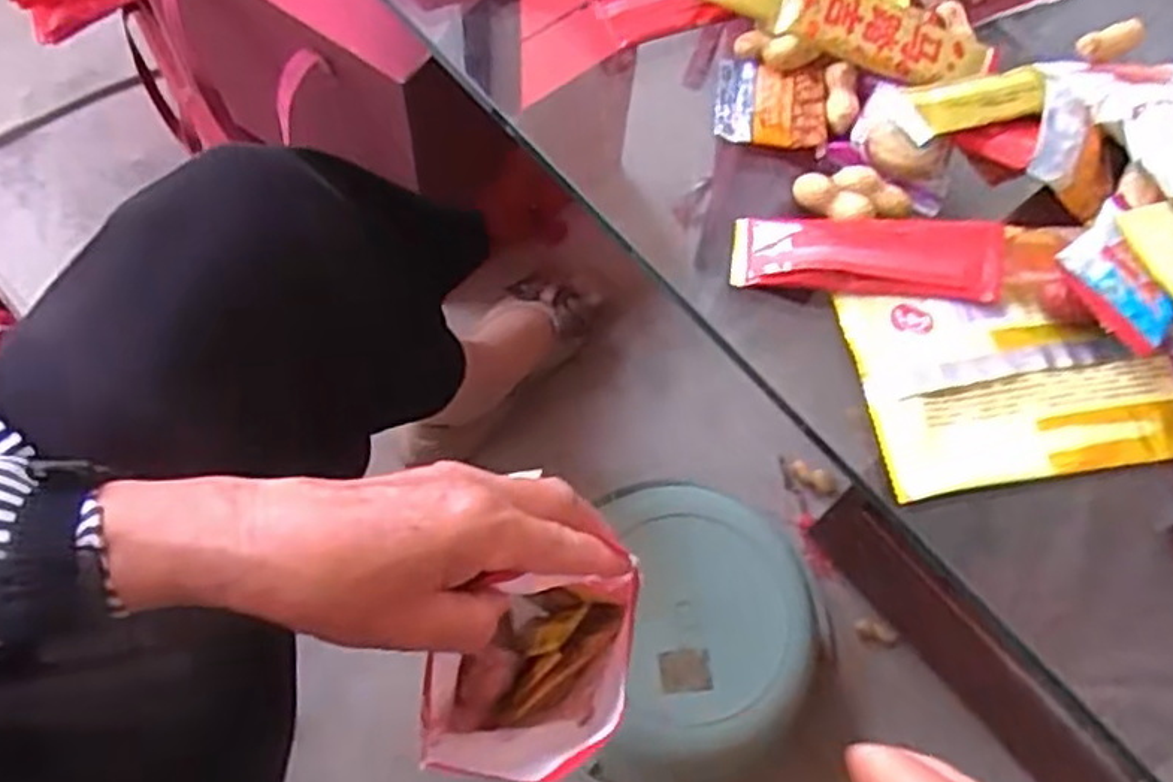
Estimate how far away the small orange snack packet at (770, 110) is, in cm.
42.8
